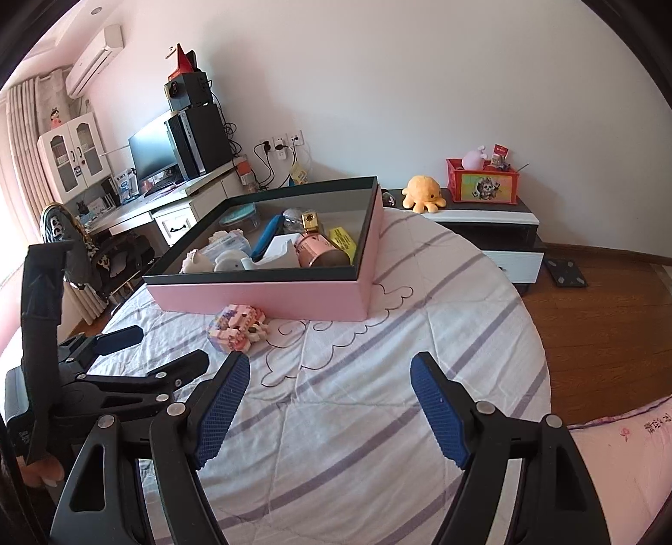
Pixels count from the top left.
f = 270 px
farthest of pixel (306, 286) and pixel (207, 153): Pixel (207, 153).
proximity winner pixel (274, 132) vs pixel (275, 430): Pixel (275, 430).
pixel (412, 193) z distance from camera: 108.3 centimetres.
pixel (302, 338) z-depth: 23.0 centimetres.
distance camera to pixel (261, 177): 145.2 centimetres.
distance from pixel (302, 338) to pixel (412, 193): 101.1 centimetres.
